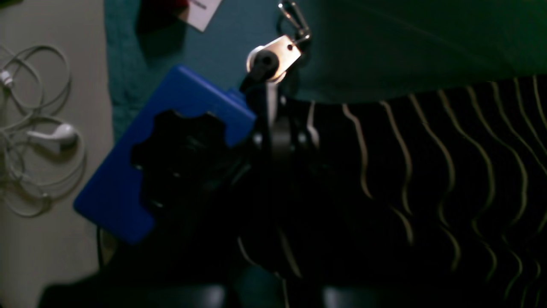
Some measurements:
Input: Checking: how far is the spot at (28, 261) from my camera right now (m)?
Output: The camera is 0.197 m from the spot at (28, 261).
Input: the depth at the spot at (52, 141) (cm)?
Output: About 19.6 cm.
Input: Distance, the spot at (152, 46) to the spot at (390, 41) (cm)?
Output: ~20.4 cm
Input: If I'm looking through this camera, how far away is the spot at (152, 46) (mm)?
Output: That's 198 mm.
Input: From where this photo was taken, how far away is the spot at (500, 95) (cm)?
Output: 19.0 cm.
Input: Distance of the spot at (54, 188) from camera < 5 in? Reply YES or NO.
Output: NO
